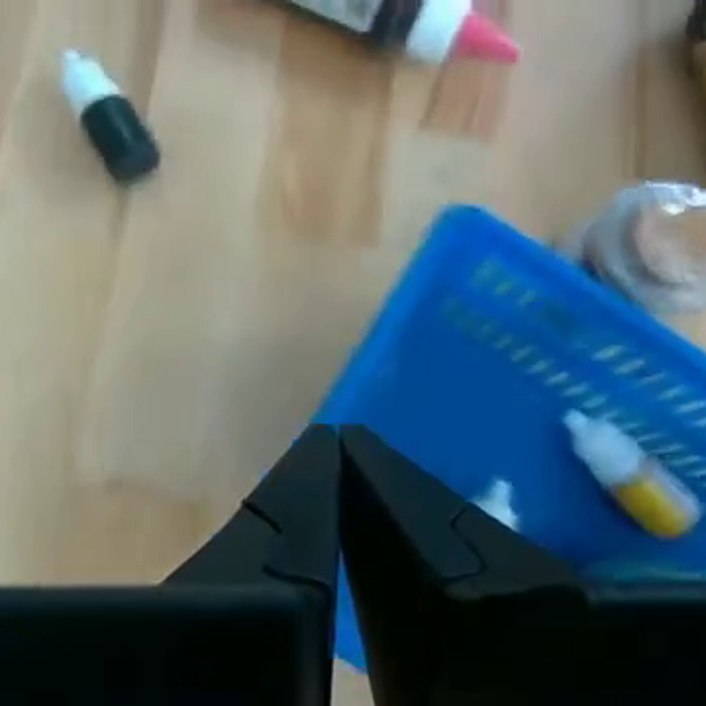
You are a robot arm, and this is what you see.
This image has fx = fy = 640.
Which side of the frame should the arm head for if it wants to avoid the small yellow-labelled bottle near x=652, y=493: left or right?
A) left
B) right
A)

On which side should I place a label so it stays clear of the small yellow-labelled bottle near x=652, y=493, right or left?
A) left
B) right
A)

